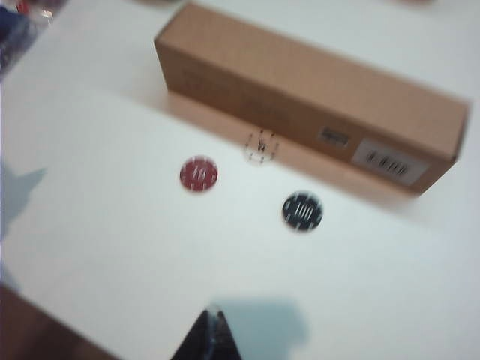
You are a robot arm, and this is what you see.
The TCP must translate sideways to align with the long brown rectangular box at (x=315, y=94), by 6.7 cm right.
In the pointing direction, the distance still to close between the jaws and the black chip at (x=304, y=210) is 20.5 cm.
The dark red chip at (x=199, y=174) appears at a camera distance of 34.6 cm.
For the fingers to line up with the white chip at (x=260, y=146), the hand should shift 2.1 cm right.
Relative to the gripper, the black chip at (x=304, y=210) is on the right.
The white chip at (x=260, y=146) lies ahead of the gripper tips, along the gripper axis, by 26.1 cm.
